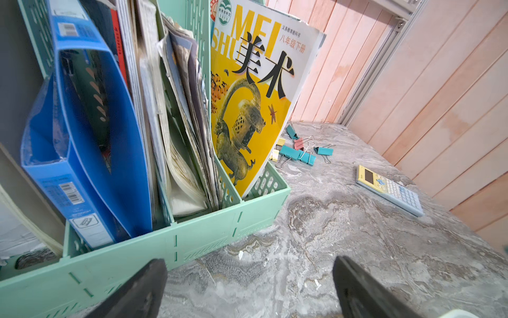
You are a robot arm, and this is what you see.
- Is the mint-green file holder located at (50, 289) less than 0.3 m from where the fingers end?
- Yes.
